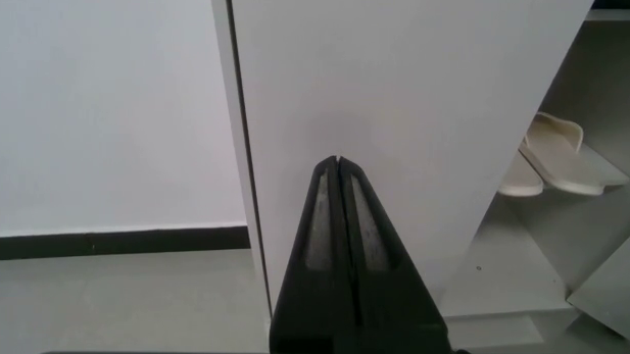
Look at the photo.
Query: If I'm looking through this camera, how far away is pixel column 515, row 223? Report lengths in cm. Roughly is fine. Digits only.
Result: 66
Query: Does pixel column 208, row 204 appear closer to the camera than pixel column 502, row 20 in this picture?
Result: No
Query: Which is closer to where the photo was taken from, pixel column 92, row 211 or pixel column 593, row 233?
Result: pixel column 593, row 233
